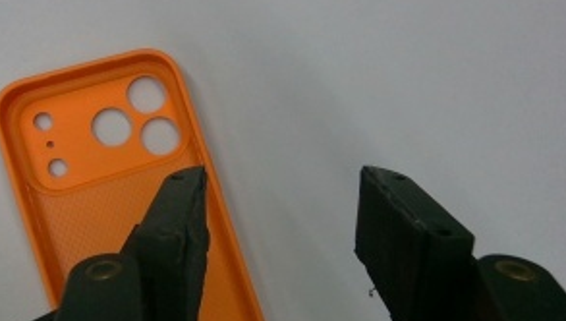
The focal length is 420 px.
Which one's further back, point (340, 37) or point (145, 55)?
point (340, 37)
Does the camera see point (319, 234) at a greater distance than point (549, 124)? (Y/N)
N
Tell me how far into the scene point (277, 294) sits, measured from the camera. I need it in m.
0.179
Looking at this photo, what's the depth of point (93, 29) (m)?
0.178
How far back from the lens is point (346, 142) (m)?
0.200
